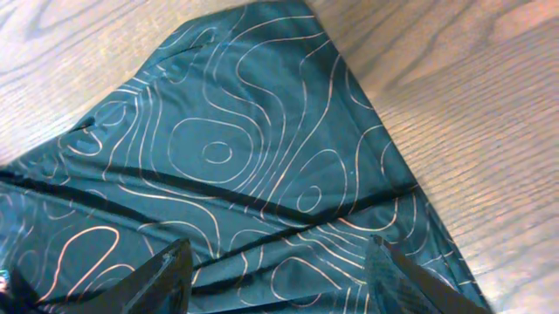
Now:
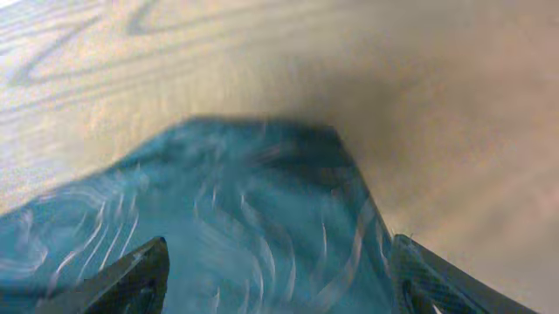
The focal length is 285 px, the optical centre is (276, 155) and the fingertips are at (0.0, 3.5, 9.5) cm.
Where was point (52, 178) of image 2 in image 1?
[83, 103]
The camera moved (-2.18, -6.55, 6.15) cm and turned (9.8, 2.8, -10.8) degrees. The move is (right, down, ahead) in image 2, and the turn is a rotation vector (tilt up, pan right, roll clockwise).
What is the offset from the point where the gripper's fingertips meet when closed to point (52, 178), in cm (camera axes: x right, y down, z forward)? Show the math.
Match in image 1: (83, 103)
Lens distortion: small
Corrected for the turn = (83, 103) rotated by (-9.8, -2.8, 10.8) degrees = (77, 115)
Parallax in y = 115 - 178 = -63 px
Pixels from centre = 115 - 155 = -40 px
Depth = (focal length * move down - pixels from centre * move ahead) / parallax = (285 * (-6.55) - (-40) * 6.15) / (-63) = (-1866.75 - (-246)) / (-63) = -1620.75 / (-63) = 25.7 cm
Right of the camera ~ -20.5 cm
Down from the camera ~ 2.1 cm
Offset = (right, down, depth) - fingertips = (-20.5, 2.1, 25.7) - (0.0, 3.5, 9.5) = (-20.5, -1.4, 16.2) cm
Between the fingers? no
